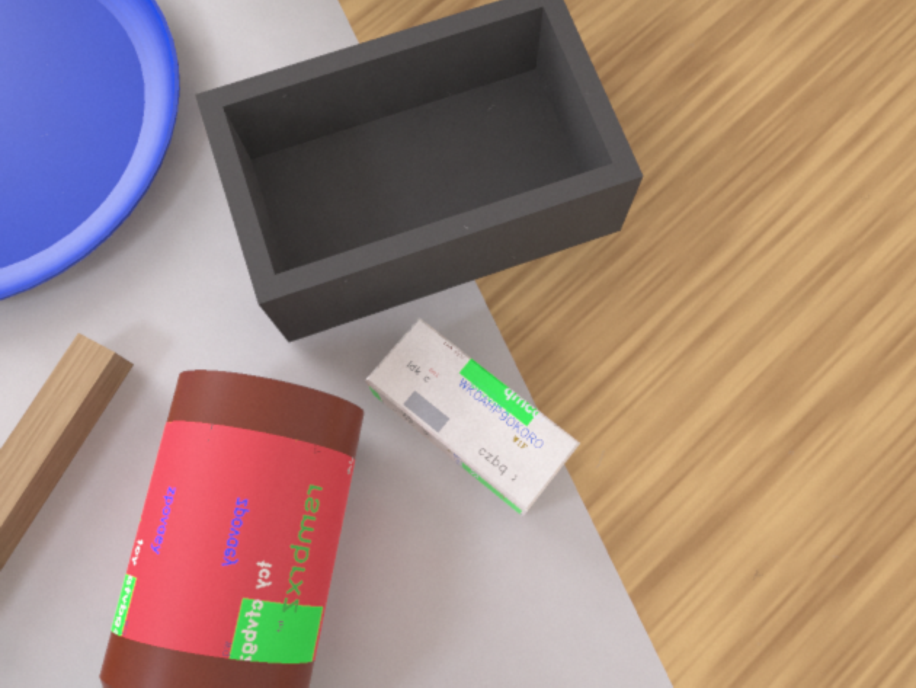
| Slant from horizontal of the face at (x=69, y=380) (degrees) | 0 |
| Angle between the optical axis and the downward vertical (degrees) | 15 |
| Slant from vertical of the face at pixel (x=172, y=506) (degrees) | 62 |
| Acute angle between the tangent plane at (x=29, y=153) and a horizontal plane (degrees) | 0 |
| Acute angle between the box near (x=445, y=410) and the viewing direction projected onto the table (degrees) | 47 |
